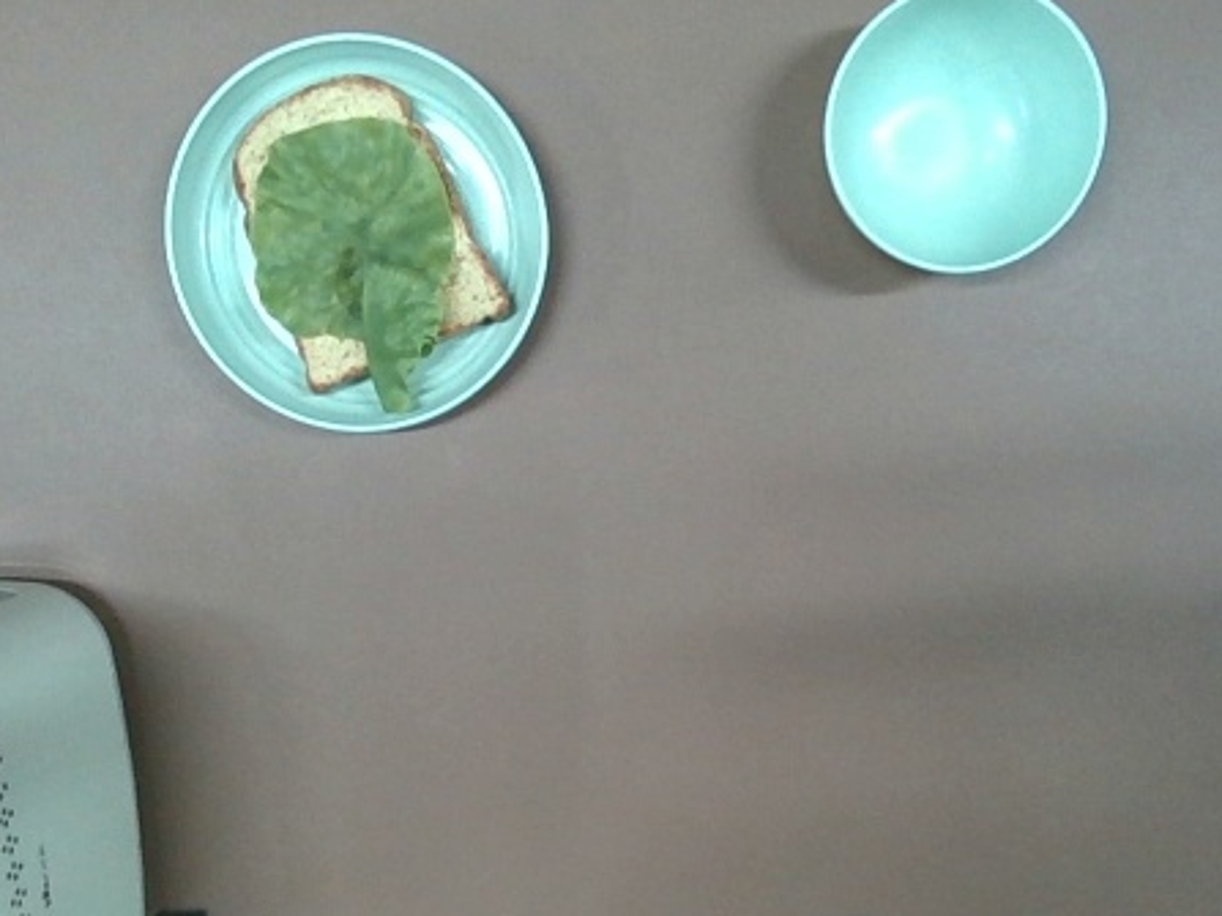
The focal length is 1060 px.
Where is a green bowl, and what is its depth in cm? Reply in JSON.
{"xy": [969, 99], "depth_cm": 54.2}
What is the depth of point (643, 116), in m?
0.559
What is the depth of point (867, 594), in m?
0.606
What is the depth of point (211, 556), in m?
0.606
